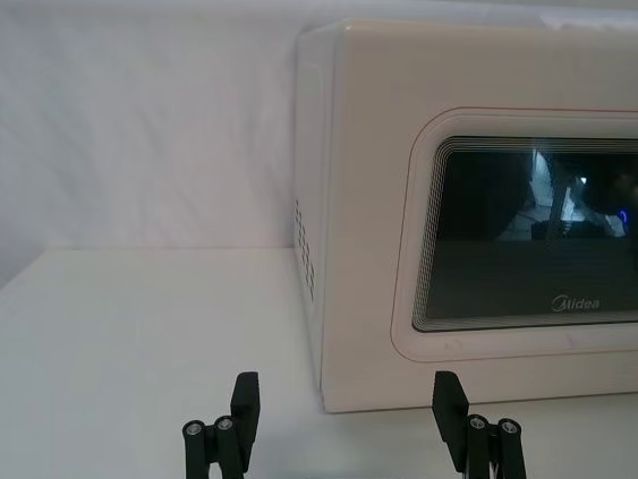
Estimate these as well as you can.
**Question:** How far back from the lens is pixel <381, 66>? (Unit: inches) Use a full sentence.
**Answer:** From where the picture was taken, pixel <381, 66> is about 8.4 inches away.

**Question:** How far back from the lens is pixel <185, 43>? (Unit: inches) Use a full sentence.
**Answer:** From where the picture was taken, pixel <185, 43> is about 18.7 inches away.

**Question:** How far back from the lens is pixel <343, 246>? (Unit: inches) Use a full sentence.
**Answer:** From where the picture was taken, pixel <343, 246> is about 10.0 inches away.

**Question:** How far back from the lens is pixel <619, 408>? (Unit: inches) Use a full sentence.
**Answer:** From where the picture was taken, pixel <619, 408> is about 12.7 inches away.

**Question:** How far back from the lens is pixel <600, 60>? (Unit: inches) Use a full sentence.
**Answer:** From where the picture was taken, pixel <600, 60> is about 8.7 inches away.

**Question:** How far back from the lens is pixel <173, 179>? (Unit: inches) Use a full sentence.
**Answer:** From where the picture was taken, pixel <173, 179> is about 21.2 inches away.

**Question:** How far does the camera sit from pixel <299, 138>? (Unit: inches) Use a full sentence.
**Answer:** From the lens, pixel <299, 138> is about 17.6 inches away.

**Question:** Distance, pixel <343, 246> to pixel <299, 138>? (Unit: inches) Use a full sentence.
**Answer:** The estimated distance from pixel <299, 138> to pixel <343, 246> is 8.7 inches.

